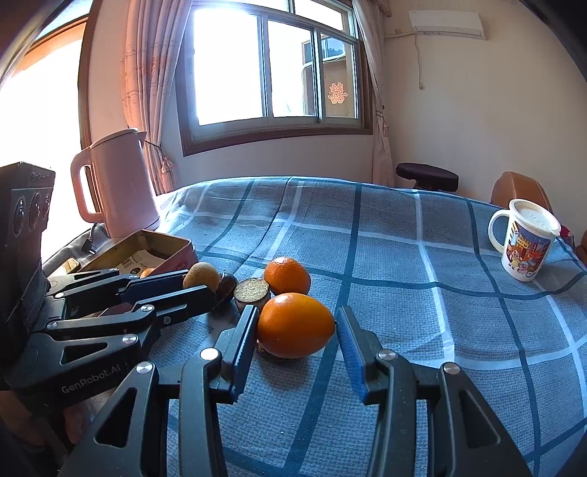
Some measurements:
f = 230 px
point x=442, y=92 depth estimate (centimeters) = 145
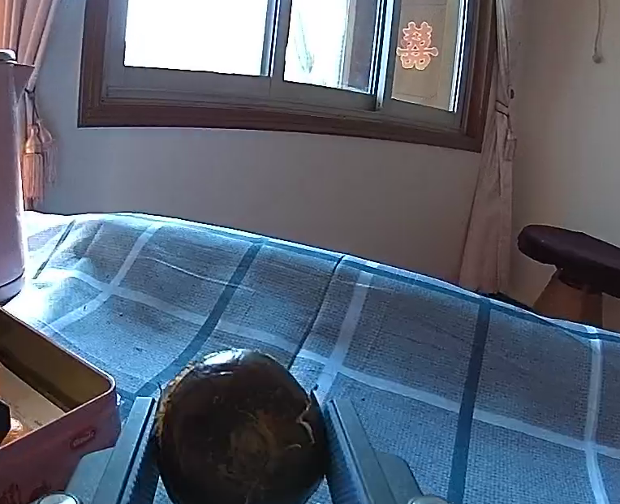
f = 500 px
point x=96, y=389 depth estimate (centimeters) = 25
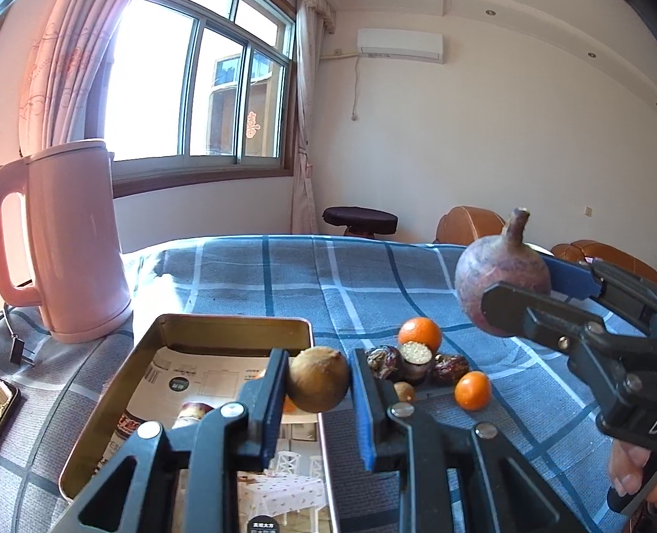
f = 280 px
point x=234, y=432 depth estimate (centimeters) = 7
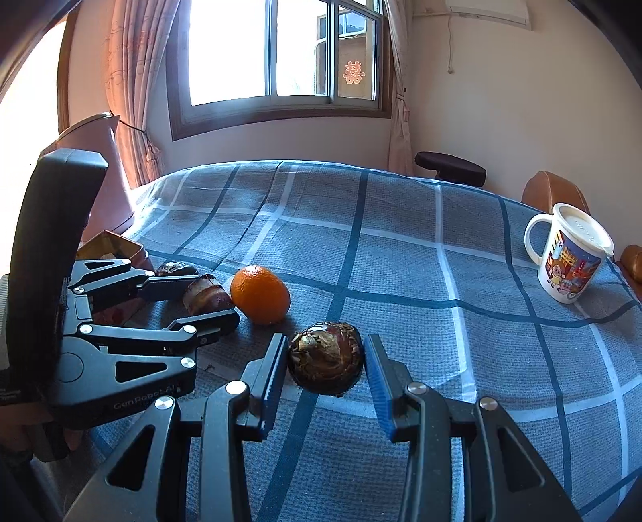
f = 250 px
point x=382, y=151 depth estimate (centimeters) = 202
